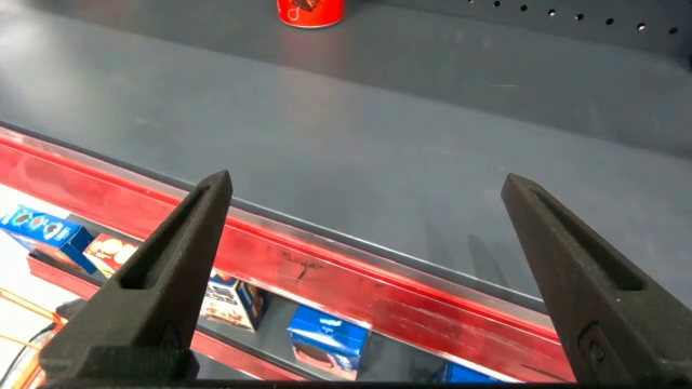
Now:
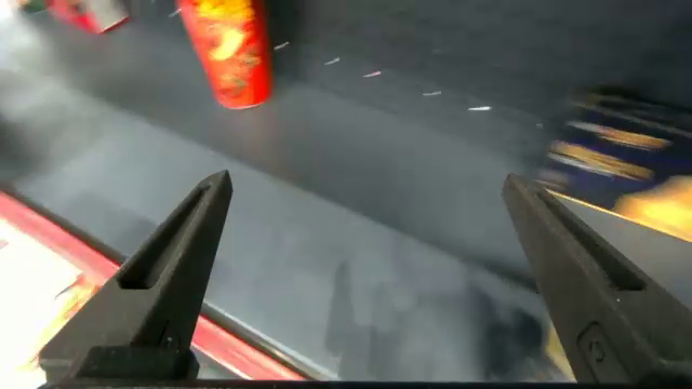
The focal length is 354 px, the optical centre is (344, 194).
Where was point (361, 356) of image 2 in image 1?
hidden
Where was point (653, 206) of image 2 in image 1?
out of view
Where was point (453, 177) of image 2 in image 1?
[604, 59]
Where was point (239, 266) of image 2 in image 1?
[362, 179]
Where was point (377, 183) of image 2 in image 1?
[511, 70]
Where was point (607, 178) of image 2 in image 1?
out of view
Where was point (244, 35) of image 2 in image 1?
out of view
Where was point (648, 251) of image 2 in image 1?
out of view
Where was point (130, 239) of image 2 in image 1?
[170, 159]
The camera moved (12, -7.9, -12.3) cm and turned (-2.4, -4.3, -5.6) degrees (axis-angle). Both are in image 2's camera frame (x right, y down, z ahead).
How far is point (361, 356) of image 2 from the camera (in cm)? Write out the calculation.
Match in image 1: hidden, so can't triangulate
Depth ≈ 27.4 cm
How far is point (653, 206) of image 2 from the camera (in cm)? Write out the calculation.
Match in image 1: out of view, so can't triangulate
Depth ≈ 34.3 cm
